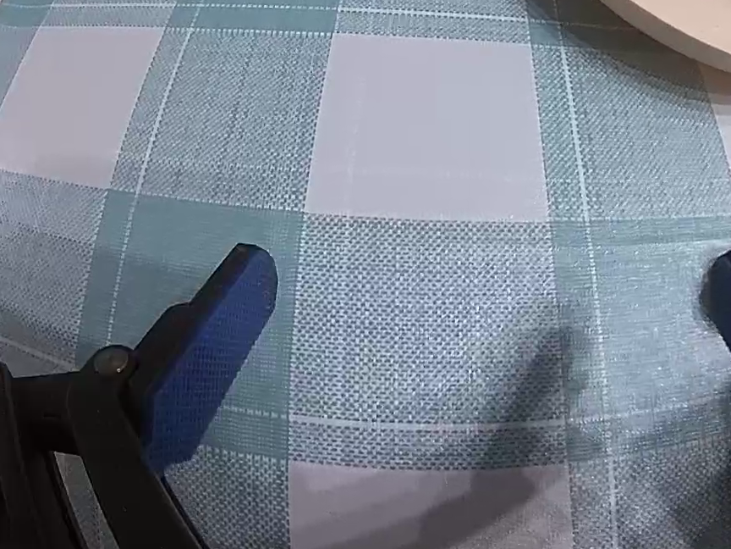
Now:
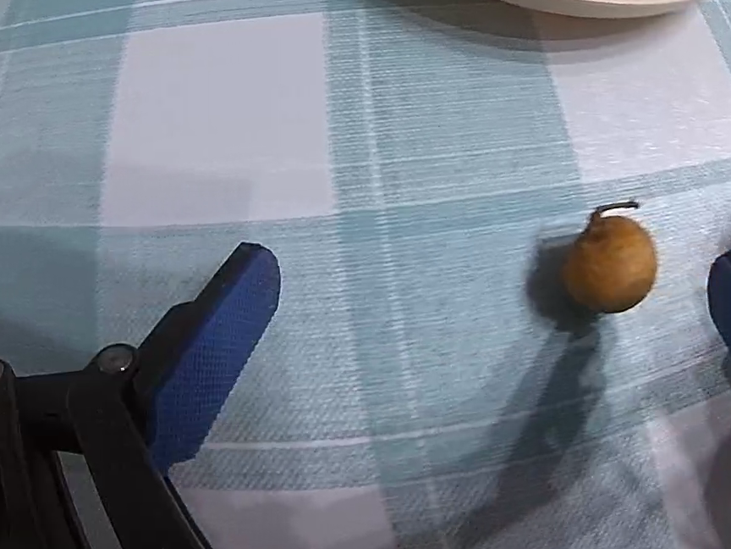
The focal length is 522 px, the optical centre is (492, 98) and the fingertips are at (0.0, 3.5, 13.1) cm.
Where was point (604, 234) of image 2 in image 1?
out of view
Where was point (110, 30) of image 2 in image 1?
[311, 28]
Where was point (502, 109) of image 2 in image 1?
[680, 147]
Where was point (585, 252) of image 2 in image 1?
out of view
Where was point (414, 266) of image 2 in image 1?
[613, 272]
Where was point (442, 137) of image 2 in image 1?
[634, 165]
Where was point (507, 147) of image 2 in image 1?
[685, 179]
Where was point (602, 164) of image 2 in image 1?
out of view
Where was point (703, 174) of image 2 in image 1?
out of view
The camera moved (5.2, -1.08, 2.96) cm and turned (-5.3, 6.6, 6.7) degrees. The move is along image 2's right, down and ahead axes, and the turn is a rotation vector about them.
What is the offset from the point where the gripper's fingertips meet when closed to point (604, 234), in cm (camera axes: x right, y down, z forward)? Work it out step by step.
In image 1: out of view, so can't triangulate
Depth ≈ 14.4 cm
Right of the camera ≈ 3.2 cm
Down from the camera ≈ 3.9 cm
From the fingertips = (right, down, depth) − fingertips = (3.2, 3.9, 14.4) − (0.0, 3.5, 13.1) = (3.2, 0.4, 1.3) cm
Is that point where the fingertips would close? maybe
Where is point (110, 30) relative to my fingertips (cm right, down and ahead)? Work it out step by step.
In image 1: (311, 28)
Lens distortion: too large to triangulate
Depth ≈ 17.3 cm
Right of the camera ≈ -15.9 cm
Down from the camera ≈ -2.8 cm
From the fingertips = (right, down, depth) − fingertips = (-15.9, -2.8, 17.3) − (0.0, 3.5, 13.1) = (-15.9, -6.3, 4.2) cm
Is that point where the fingertips would close? no
